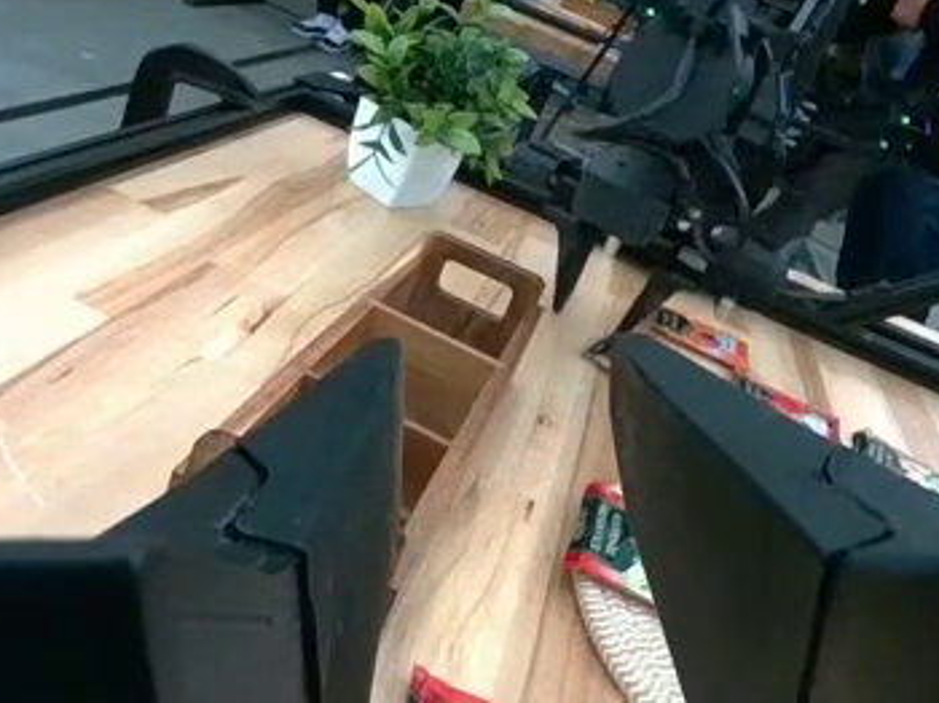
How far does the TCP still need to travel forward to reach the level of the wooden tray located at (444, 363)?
That'd be 0.262 m.
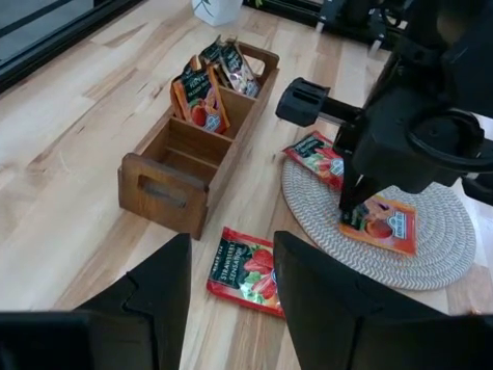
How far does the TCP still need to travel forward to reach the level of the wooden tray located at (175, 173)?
That'd be 0.144 m.
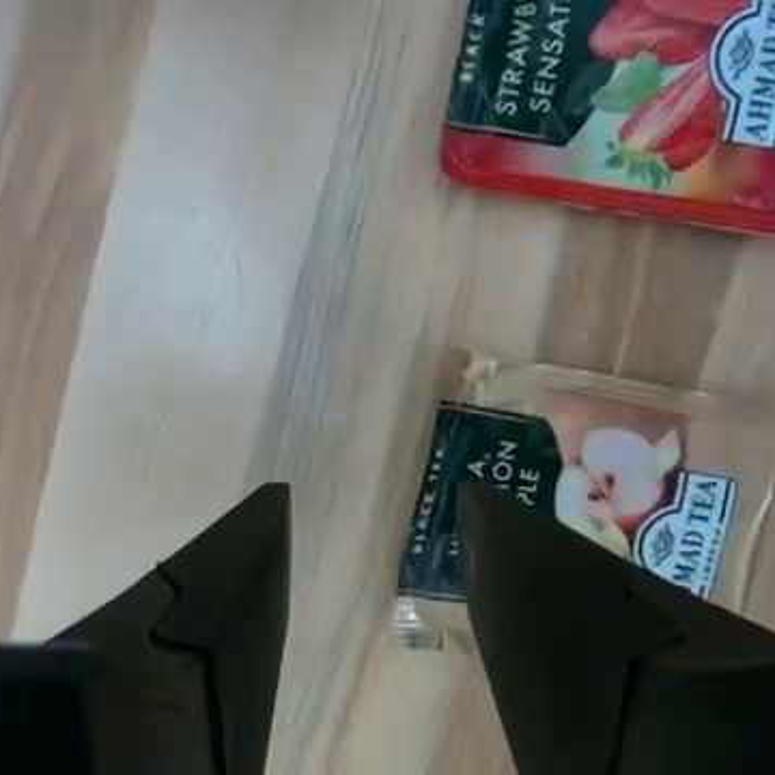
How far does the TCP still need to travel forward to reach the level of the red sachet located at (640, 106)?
That'd be 0.052 m.
